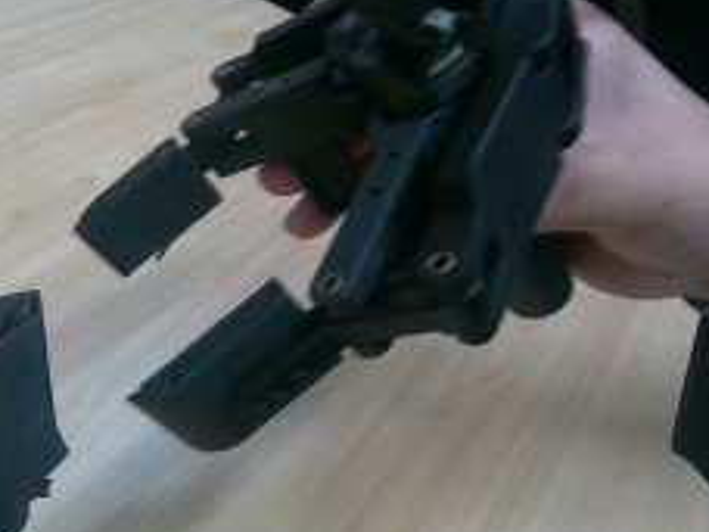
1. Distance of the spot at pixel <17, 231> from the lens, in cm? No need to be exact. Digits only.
31
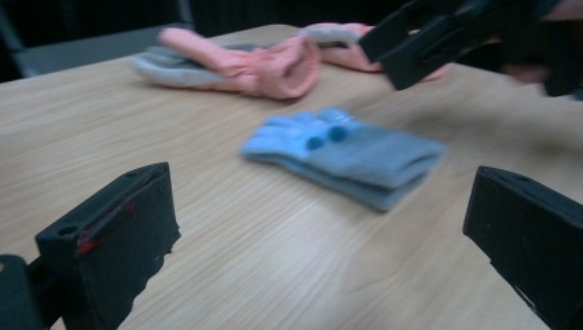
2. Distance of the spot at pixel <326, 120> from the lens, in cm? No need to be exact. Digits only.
25
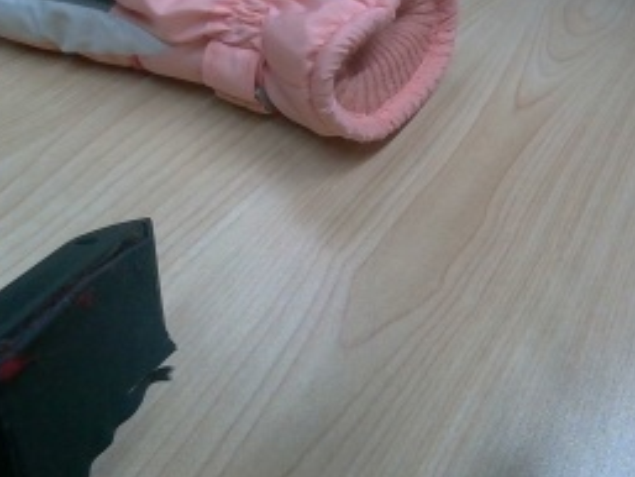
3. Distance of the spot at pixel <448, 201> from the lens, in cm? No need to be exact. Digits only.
17
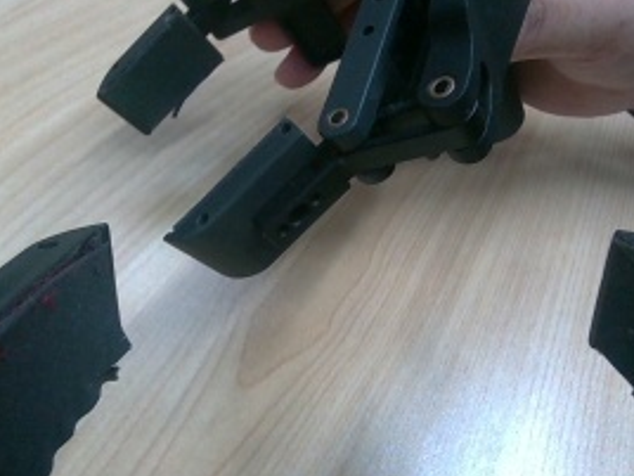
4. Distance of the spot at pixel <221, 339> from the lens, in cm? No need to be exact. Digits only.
16
